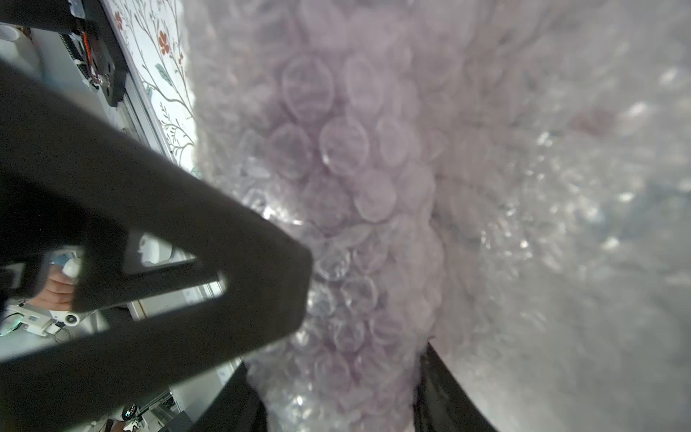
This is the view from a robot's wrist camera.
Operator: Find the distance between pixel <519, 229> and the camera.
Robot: 0.078 m
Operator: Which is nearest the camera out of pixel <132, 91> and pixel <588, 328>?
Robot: Pixel <588, 328>
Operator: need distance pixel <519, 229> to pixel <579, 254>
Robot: 0.016 m
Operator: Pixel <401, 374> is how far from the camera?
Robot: 0.071 m
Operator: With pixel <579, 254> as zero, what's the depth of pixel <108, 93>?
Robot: 0.201 m
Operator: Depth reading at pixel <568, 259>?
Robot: 0.072 m
